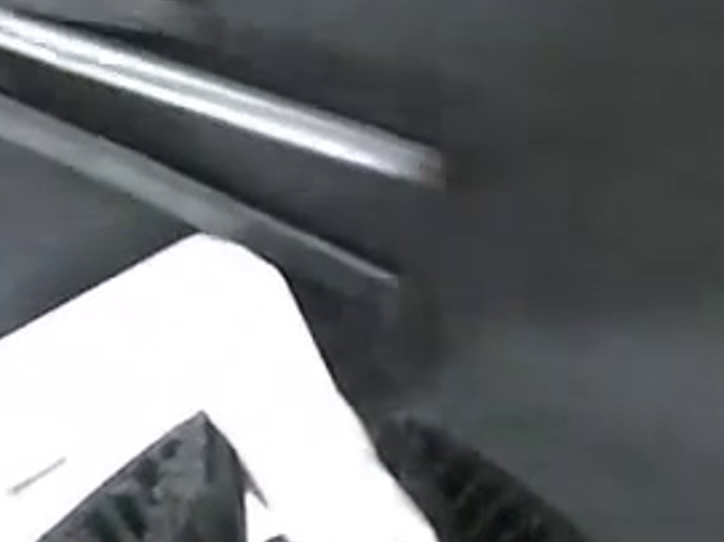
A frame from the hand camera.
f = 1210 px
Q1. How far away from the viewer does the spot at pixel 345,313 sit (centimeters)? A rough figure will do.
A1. 13 centimeters.

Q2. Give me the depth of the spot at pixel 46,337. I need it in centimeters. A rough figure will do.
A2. 14 centimeters.

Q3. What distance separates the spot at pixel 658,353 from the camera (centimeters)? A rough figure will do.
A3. 13 centimeters.

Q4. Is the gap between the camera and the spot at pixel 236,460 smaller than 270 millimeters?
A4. Yes.

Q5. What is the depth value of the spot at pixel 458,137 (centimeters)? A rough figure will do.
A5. 12 centimeters.

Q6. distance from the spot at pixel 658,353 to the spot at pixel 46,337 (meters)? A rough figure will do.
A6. 0.07 meters.

